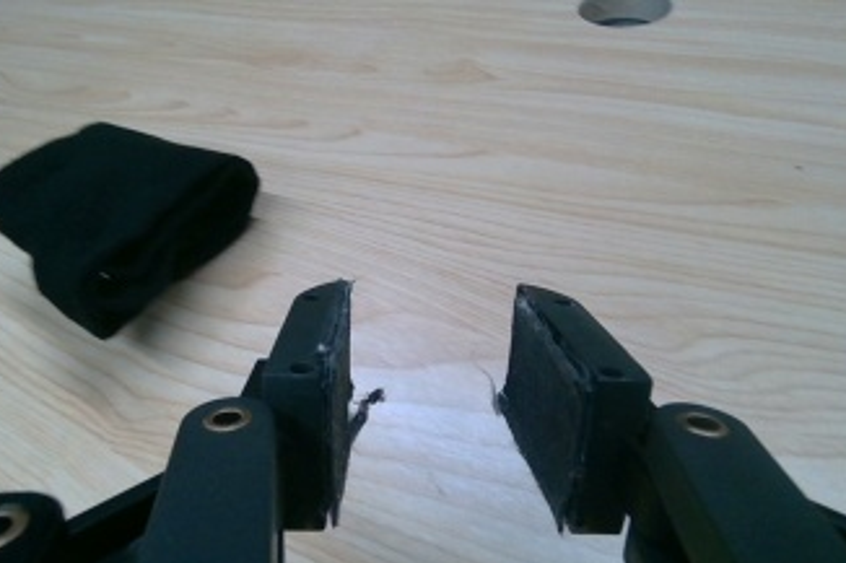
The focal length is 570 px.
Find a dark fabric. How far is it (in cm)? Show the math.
Location: (120, 203)
Opposite edges: (34, 269), (190, 148)
Size in the image = sqrt((190 - 34)^2 + (269 - 148)^2) = 197 px
Real size ≈ 7.2 cm
Depth = focal length * real size / size in the image = 570 * 7.2 / 197 = 20.8 cm
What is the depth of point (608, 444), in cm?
7.3
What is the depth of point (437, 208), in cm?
23.0
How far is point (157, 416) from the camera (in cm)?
18.6
